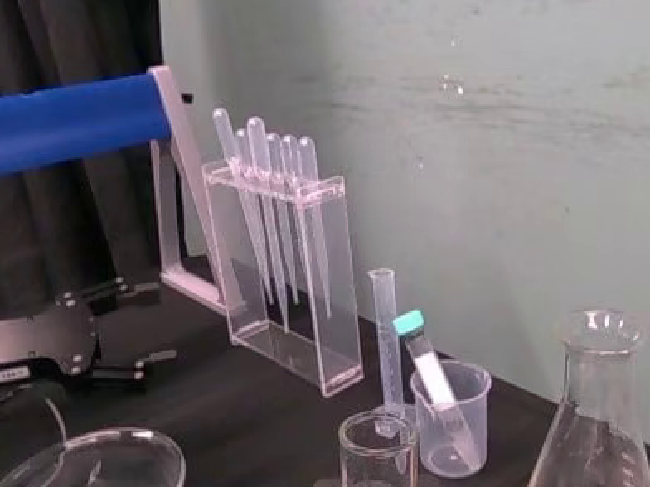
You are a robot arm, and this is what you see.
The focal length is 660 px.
What's the camera depth reading for pixel column 27, row 199? (in mm) Roughly is fine. The depth is 1141 mm.
What is the distance between pixel column 27, row 199 and pixel column 281, row 0, measured point to point? (in mm) Roughly is fine. Just about 557 mm.
Report the depth value at pixel column 559, row 196. (in mm) Roughly is fine. Looks like 783 mm.
Distance of pixel column 559, row 196 relative to pixel column 355, row 115? (in mm) Roughly is fine. My estimate is 389 mm.
Quick one: depth of pixel column 355, row 115? (in mm) Roughly is fine. 1056 mm from the camera.
Q: distance between pixel column 368, row 481 and pixel column 377, row 164? (in mm) Roughly is fine. approx 925 mm
